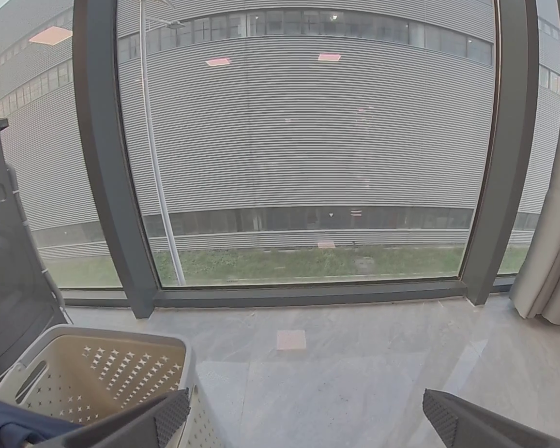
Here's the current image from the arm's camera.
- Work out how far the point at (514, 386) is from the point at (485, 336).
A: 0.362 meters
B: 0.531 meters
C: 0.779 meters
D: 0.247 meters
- D
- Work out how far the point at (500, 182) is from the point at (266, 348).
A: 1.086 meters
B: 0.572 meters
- A
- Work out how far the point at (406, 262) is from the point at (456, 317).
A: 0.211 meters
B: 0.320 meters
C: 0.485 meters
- B
